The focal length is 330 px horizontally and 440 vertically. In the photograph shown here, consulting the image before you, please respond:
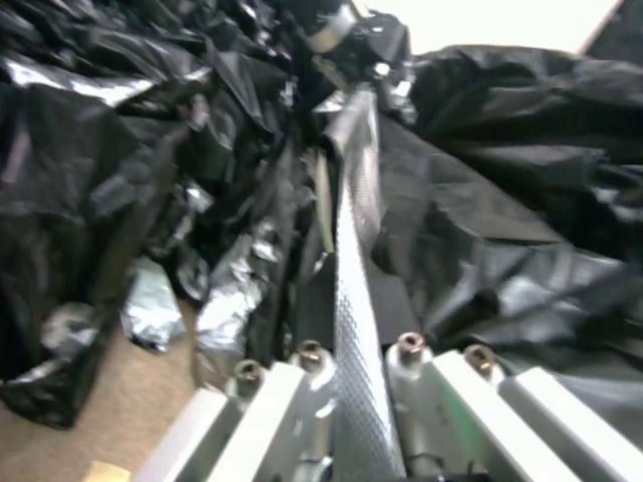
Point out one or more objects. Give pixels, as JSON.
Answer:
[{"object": "trash bag", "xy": [442, 221]}]

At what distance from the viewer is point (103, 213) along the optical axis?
1.115ft

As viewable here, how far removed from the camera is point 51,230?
31.7 cm

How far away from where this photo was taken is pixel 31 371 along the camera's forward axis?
0.33 meters

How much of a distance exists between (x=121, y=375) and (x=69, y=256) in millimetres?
155

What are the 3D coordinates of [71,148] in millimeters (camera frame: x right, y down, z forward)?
(-259, -74, 331)

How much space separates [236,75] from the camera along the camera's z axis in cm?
63.6

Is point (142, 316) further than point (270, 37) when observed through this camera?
No

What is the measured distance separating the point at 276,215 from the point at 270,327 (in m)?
0.13

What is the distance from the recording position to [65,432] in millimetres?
363

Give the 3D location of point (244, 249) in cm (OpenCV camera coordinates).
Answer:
(-11.8, 0.6, 48.5)

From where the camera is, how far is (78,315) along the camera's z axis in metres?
0.36

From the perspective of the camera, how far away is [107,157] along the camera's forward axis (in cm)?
34.8

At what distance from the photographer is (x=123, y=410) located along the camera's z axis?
16.09 inches

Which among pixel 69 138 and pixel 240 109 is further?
pixel 240 109

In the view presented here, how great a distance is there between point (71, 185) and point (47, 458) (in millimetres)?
220

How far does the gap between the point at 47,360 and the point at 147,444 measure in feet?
0.44
